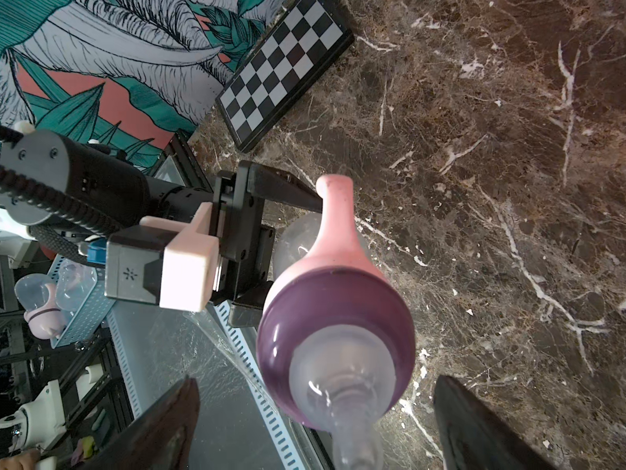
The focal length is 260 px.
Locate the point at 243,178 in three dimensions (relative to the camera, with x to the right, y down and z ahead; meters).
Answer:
(-0.049, -0.037, 0.188)

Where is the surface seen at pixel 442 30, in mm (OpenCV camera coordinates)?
(192, -283, 400)

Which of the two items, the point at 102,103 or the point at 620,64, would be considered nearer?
the point at 620,64

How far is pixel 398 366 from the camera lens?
0.098m

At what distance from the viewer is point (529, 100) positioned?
0.340m

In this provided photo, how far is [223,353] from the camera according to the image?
0.524 metres

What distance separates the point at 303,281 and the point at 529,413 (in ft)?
1.227

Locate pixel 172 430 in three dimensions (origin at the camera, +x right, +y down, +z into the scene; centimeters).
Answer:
(-4.3, 5.5, 7.8)

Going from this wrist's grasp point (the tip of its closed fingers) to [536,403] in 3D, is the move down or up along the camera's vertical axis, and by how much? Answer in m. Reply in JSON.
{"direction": "down", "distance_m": 0.129}

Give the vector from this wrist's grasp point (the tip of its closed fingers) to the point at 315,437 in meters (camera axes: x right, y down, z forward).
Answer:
(0.003, 0.251, 0.323)

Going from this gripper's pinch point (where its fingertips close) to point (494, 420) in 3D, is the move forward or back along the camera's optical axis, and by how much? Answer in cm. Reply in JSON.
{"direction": "back", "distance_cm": 2.2}

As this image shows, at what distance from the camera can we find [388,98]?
427 millimetres

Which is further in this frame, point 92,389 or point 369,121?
point 92,389

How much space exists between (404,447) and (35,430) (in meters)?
0.990

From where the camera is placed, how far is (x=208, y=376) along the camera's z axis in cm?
53.5

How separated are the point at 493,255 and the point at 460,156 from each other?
13.1 cm

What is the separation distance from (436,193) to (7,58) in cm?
70.8

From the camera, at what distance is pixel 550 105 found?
0.329 m

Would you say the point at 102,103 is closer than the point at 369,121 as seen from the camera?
No

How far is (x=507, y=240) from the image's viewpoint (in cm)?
33.4

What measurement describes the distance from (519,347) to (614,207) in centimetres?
17.7

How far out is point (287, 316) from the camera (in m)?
0.095

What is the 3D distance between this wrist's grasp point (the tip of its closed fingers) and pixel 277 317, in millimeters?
28

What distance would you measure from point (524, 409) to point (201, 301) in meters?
0.387

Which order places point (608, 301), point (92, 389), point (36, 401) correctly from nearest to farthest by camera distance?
point (608, 301) → point (92, 389) → point (36, 401)

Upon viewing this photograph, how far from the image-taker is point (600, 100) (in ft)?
1.012

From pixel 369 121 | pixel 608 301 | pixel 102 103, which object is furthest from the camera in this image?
pixel 102 103
